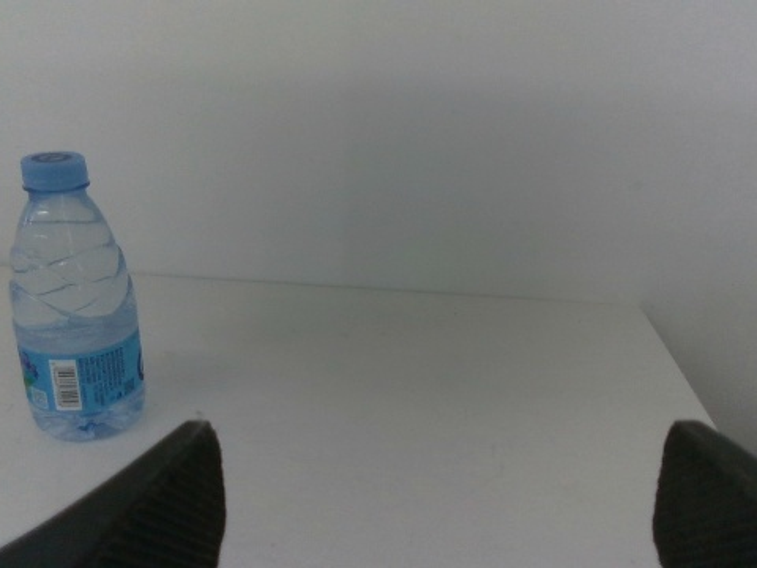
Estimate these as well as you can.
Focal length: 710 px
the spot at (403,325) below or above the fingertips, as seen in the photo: above
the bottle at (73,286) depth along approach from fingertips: 26.3 centimeters
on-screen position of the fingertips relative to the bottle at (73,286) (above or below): below
